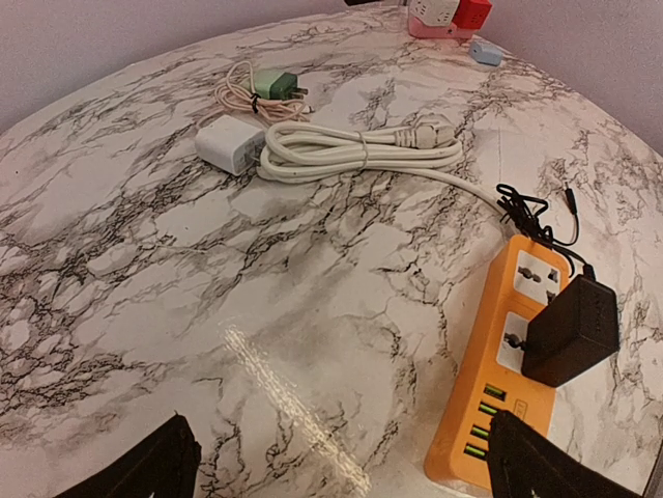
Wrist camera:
> Which way must the adapter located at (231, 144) move to reach the black plug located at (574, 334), left or right?
right
> The spot occupied by the adapter located at (231, 144) is where the orange power strip located at (528, 274) needs to end up; what move in the camera's left/right, up/down and forward/back directions gets it there? [meters] Positive means right and down and forward.
(-0.198, -0.095, +0.053)
> Which is it for the adapter to reach the black plug: farther from the camera, or closer to it?
closer
